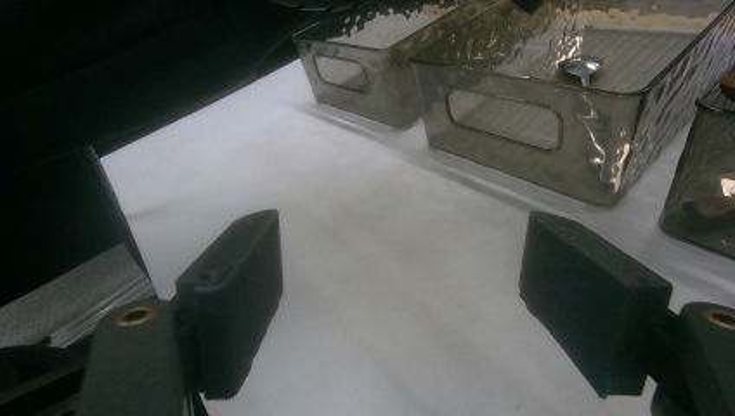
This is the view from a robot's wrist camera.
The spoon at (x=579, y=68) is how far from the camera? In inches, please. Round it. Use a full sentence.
The spoon at (x=579, y=68) appears at a camera distance of 13 in.
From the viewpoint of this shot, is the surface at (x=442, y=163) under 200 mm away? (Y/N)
N
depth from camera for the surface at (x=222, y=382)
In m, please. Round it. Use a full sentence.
The depth of the surface at (x=222, y=382) is 0.07 m.
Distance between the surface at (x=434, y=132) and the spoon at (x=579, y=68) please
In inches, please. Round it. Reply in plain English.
Straight-line distance, the surface at (x=434, y=132) to the spoon at (x=579, y=68): 6 in.
